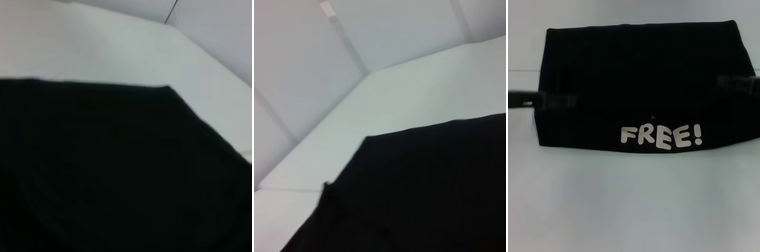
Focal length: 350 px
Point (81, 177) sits 39.7 cm from the camera.
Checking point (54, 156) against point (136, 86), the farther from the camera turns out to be point (136, 86).
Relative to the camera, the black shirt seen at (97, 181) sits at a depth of 40.5 cm.
